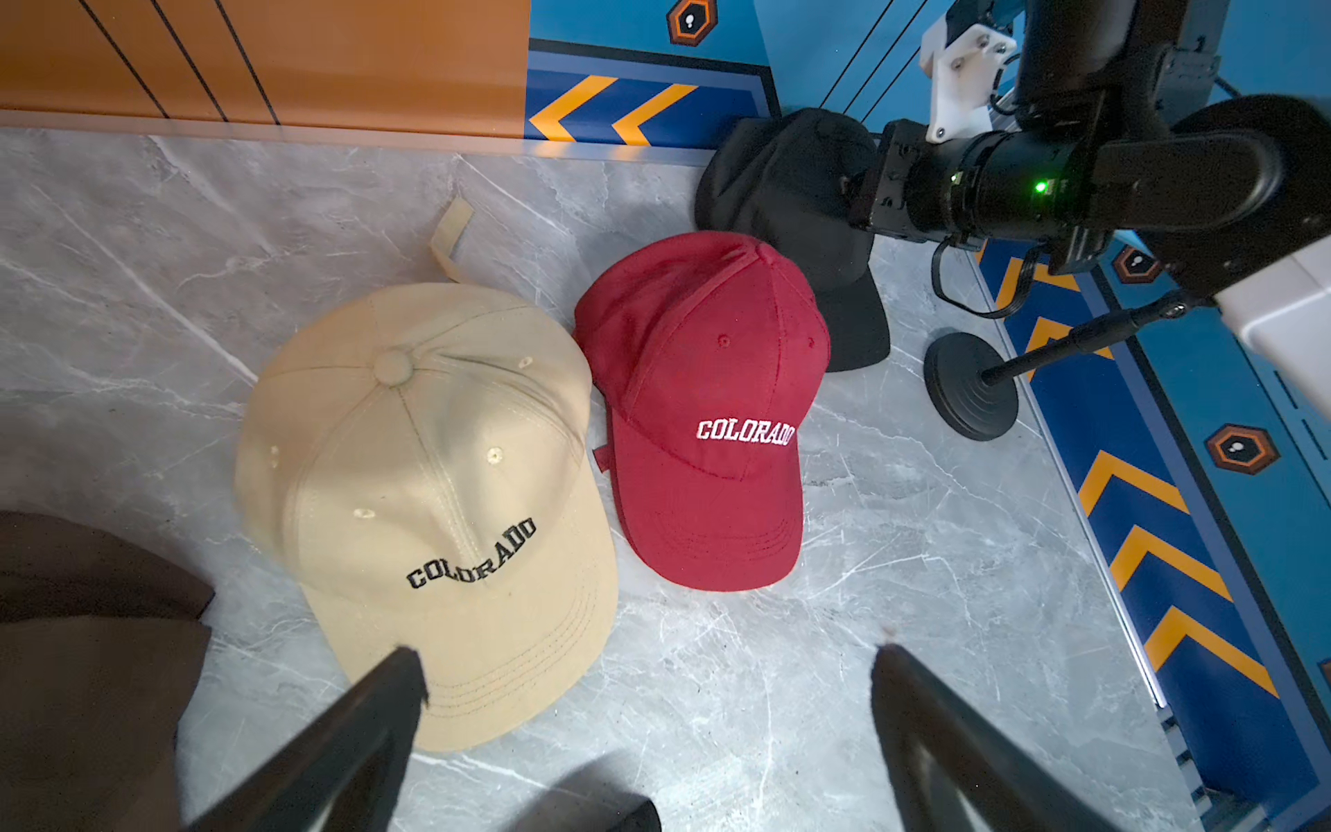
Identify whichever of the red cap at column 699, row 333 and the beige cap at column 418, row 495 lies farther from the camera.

red cap

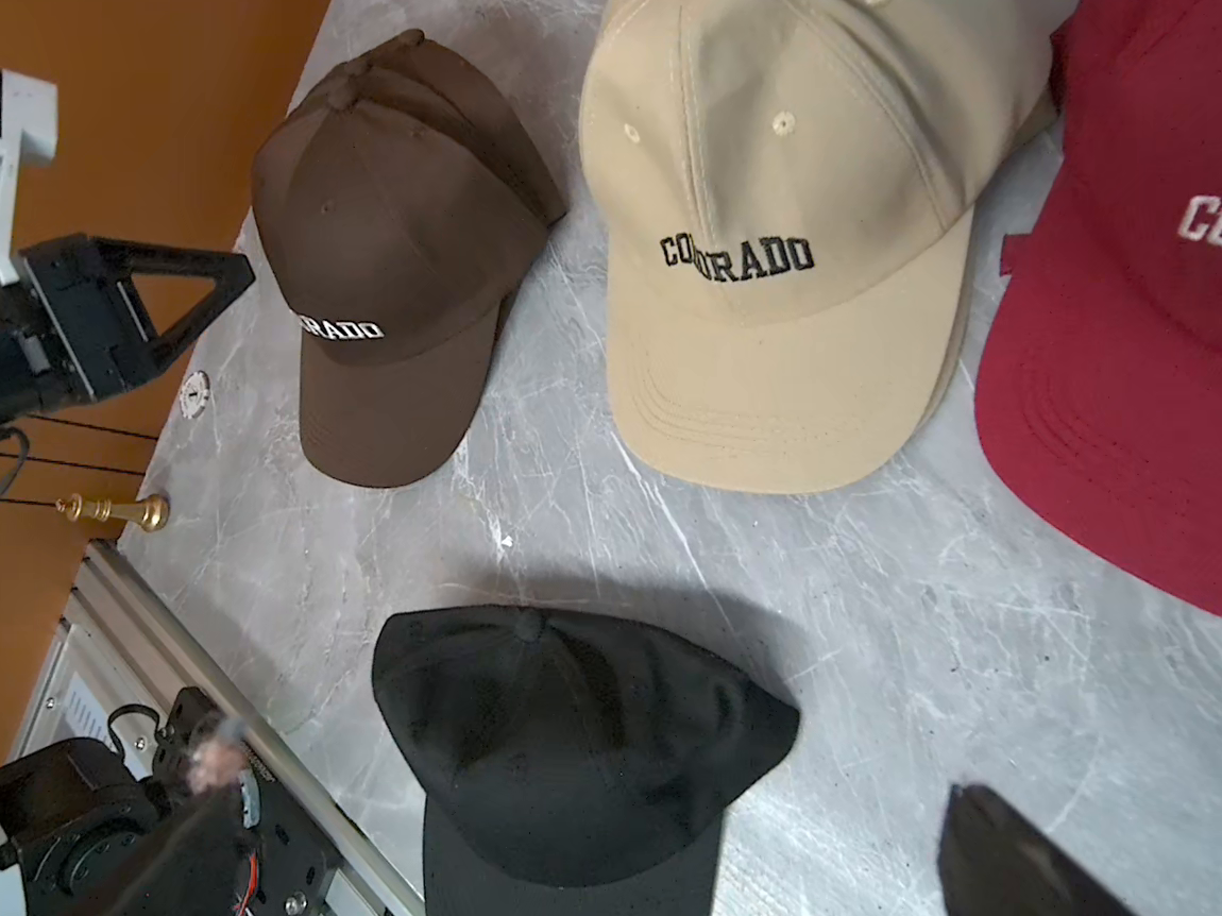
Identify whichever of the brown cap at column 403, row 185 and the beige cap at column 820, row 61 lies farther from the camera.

brown cap

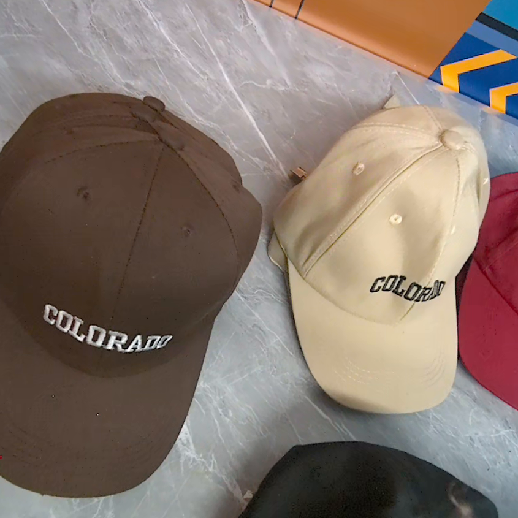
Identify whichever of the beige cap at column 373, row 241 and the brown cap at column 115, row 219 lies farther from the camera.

beige cap

